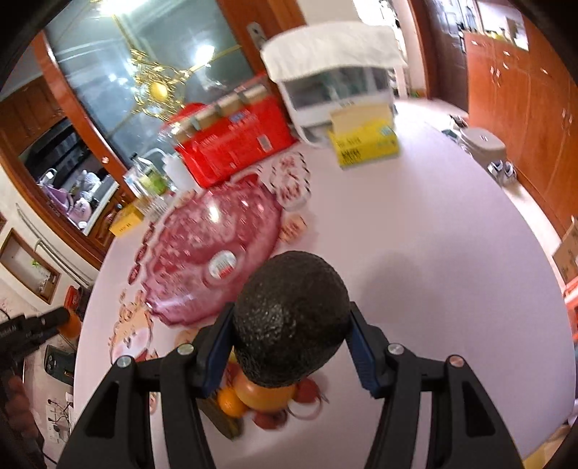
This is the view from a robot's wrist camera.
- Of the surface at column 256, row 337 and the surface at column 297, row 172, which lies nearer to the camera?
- the surface at column 256, row 337
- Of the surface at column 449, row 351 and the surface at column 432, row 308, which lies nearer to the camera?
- the surface at column 449, row 351
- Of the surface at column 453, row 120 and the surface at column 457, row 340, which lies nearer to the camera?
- the surface at column 457, row 340
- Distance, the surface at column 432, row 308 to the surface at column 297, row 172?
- 381 mm
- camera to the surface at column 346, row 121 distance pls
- 395 mm
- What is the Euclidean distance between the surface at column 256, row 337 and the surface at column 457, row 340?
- 239 mm
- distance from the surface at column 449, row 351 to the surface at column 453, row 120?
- 2388 mm
